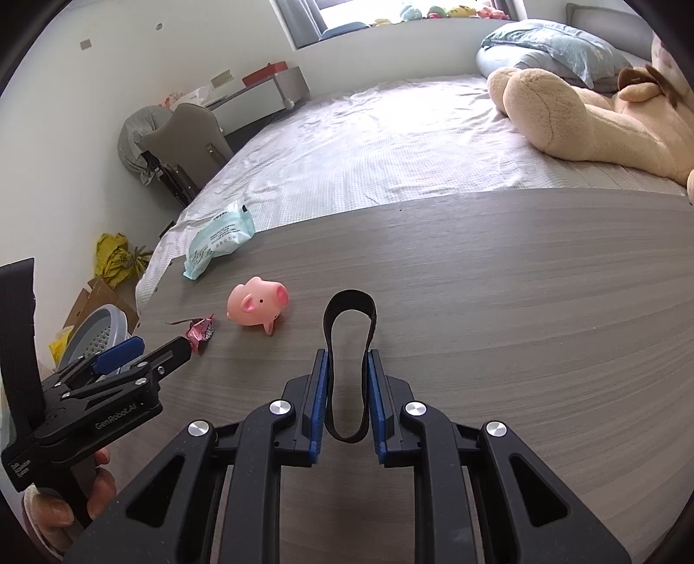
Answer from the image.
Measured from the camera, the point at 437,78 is 1062 millimeters away.
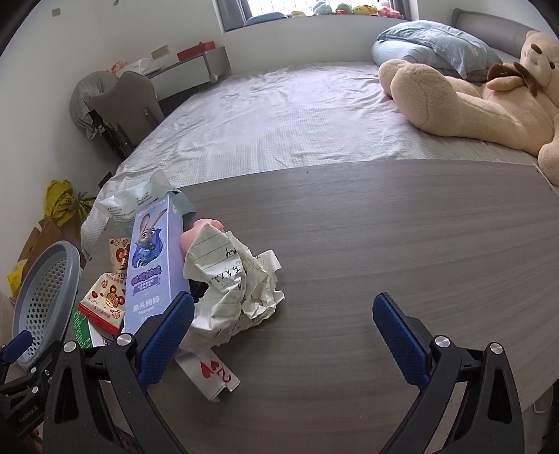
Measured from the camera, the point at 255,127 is 600 millimeters away.
